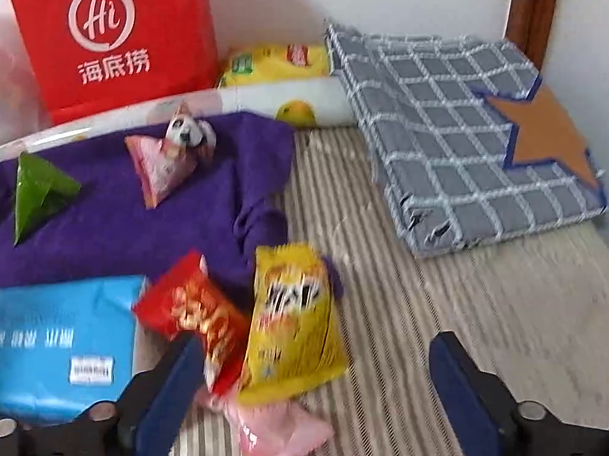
If someone meant to list the pink packet @ (277, 434) and the blue tissue pack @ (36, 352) from left to right but mistakenly went right to left, which would they name first, the pink packet @ (277, 434) or the blue tissue pack? Answer: The pink packet
Turn the photo upside down with a half-turn. Is the pink packet @ (277, 434) then to the right or left of the blue tissue pack? Answer: Left
Suppose you tipped the photo onto its side so its top edge faced right. Which of the pink packet @ (277, 434) or the blue tissue pack would sit nearer the right edge? Answer: The blue tissue pack
